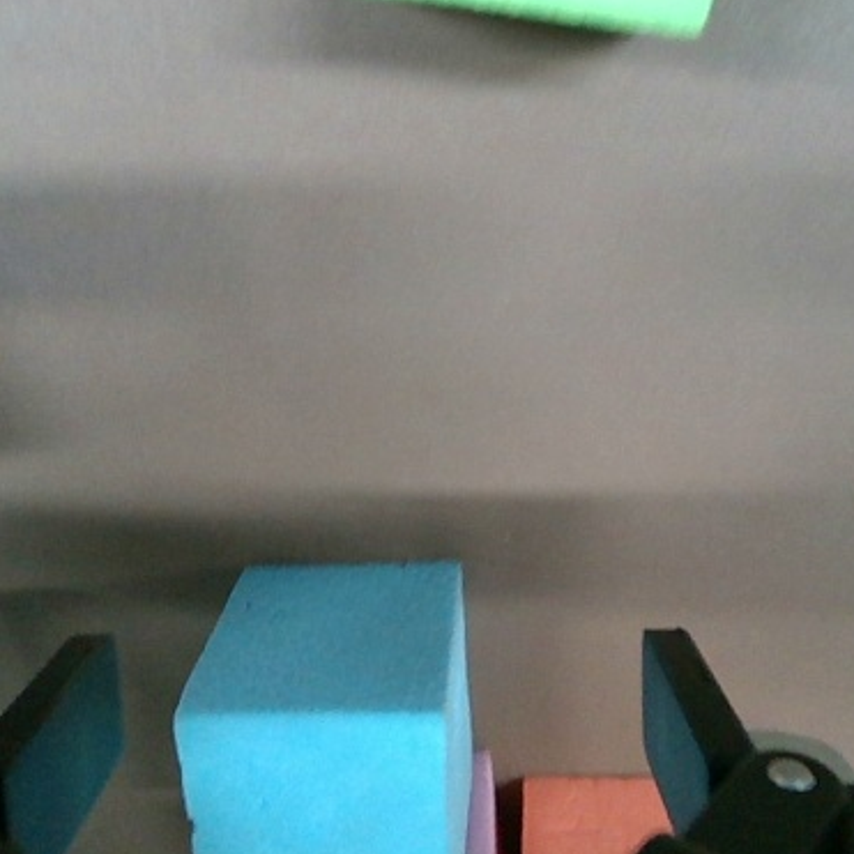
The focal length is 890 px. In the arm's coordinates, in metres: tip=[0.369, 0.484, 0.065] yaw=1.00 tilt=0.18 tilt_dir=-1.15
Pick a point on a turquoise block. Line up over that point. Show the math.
Turquoise block: pixel (328, 710)
Where the gripper would land: (425, 480)
Offset right in the picture ≈ -0.013 m
Offset up in the picture ≈ -0.022 m
Picture right, in the arm's axes = (cos(yaw), sin(yaw)) = (cos(1.00), sin(1.00)) = (0.540, 0.841)
Picture up, in the arm's axes = (-sin(yaw), cos(yaw)) = (-0.841, 0.540)
Move = offset right · picture right + offset up · picture up = -0.013 · (0.540, 0.841) + (-0.022) · (-0.841, 0.540) = (0.011, -0.023) m
Target = tip + move = (0.369, 0.484) + (0.011, -0.023) = (0.380, 0.461) m
Length of the move = √(0.011² + (-0.023)²) = 0.025 m
Lined up already (within 0.02 m)? 0.025 ≥ 0.02, so no
